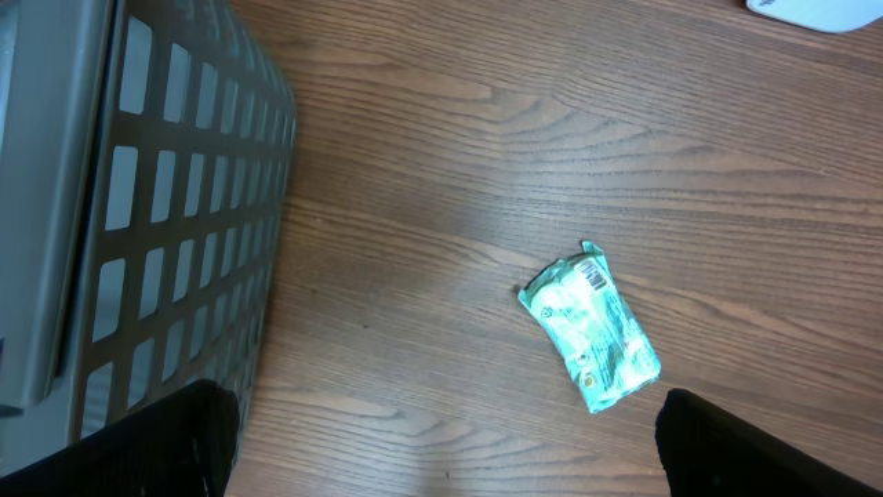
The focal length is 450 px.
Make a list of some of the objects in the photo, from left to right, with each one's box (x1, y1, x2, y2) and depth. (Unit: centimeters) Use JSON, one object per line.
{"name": "gray plastic basket", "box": [0, 0, 295, 472], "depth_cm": 16.4}
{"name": "teal plastic packet", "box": [519, 242, 661, 413], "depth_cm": 35.8}

